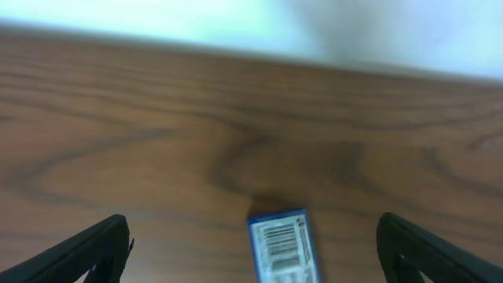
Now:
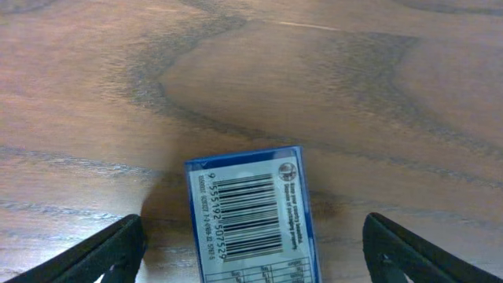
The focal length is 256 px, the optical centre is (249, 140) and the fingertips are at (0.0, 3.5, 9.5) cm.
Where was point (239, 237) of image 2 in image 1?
[278, 258]
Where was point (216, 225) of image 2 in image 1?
[266, 252]
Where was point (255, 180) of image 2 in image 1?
[285, 227]
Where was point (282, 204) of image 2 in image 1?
[299, 239]
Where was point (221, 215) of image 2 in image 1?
[268, 246]
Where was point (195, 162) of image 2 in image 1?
[254, 219]
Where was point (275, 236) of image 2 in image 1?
[296, 256]
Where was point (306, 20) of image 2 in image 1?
[303, 136]
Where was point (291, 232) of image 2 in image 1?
[304, 254]
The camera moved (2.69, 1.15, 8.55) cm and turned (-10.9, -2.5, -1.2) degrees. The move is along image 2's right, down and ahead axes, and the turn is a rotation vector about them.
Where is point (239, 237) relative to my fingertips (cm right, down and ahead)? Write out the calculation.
Match in image 1: (278, 258)
Lens distortion: small
Corrected for the turn = (278, 258) rotated by (10.9, 2.5, 1.2) degrees = (285, 204)
Disparity in x = 285 - 239 = 46 px
Pixels from centre = 285 - 249 = 36 px
Depth = (focal length × move right - pixels from centre × move ahead) / disparity = (256 × 2.69 - 36 × 8.55) / 46 = (688.64 - 307.8) / 46 = 380.84 / 46 = 8.3 cm
Right of the camera = (x - centre x) × depth / focal length = (239 - 249) × 8.3 / 256 = -0.3 cm
Down from the camera = (y - centre y) × depth / focal length = (237 - 140) × 8.3 / 256 = 3.1 cm
Offset = (right, down, depth) - fingertips = (-0.3, 3.1, 8.3) - (0.0, 3.5, 9.5) = (-0.3, -0.4, -1.2) cm
Would the fingertips close on that exact spot? yes
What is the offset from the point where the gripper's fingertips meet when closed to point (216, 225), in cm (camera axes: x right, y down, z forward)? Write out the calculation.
Match in image 1: (266, 252)
Lens distortion: small
Corrected for the turn = (266, 252) rotated by (10.9, 2.5, 1.2) degrees = (274, 199)
Disparity in x = 274 - 216 = 58 px
Pixels from centre = 274 - 249 = 25 px
Depth = (focal length × move right - pixels from centre × move ahead) / disparity = (256 × 2.69 - 25 × 8.55) / 58 = (688.64 - 213.75) / 58 = 474.89 / 58 = 8.2 cm
Right of the camera = (x - centre x) × depth / focal length = (216 - 249) × 8.2 / 256 = -1.1 cm
Down from the camera = (y - centre y) × depth / focal length = (225 - 140) × 8.2 / 256 = 2.7 cm
Offset = (right, down, depth) - fingertips = (-1.1, 2.7, 8.2) - (0.0, 3.5, 9.5) = (-1.1, -0.8, -1.3) cm
Would the fingertips close on that exact spot? maybe
